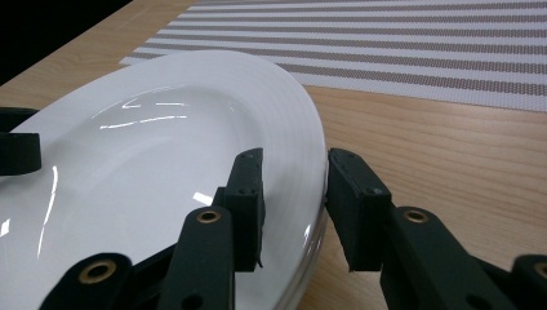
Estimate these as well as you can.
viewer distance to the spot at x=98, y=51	392mm.
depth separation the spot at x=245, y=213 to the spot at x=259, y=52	212mm.
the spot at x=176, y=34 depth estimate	364mm.
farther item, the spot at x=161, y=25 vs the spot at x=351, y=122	The spot at x=161, y=25.
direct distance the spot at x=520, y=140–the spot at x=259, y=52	220mm.
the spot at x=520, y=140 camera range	158mm.
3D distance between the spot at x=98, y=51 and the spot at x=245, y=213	430mm.
